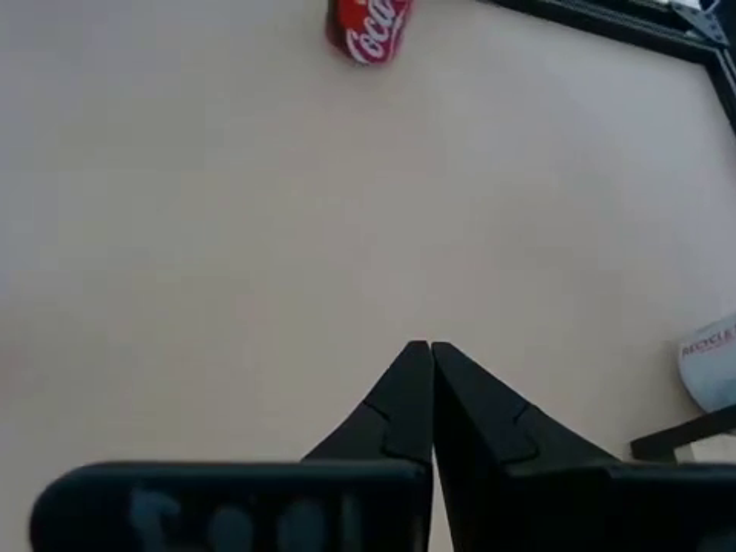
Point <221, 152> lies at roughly 33 cm from the camera.
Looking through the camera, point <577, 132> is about 43 cm away.
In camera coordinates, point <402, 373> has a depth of 9 cm.
